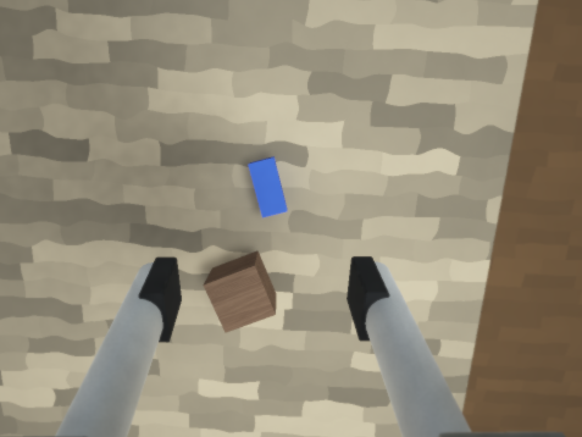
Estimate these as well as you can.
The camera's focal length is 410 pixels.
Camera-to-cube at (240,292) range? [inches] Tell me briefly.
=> 14.1 in.
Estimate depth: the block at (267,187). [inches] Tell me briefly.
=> Estimated at 14.3 in.
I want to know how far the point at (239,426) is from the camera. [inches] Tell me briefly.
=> 17.3 in.
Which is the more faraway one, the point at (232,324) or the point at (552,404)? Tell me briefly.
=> the point at (552,404)
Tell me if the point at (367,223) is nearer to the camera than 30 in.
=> yes
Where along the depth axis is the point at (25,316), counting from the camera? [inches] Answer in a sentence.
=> Its depth is about 16.1 in.
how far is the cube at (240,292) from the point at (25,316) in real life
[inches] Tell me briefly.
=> Roughly 9.5 in.
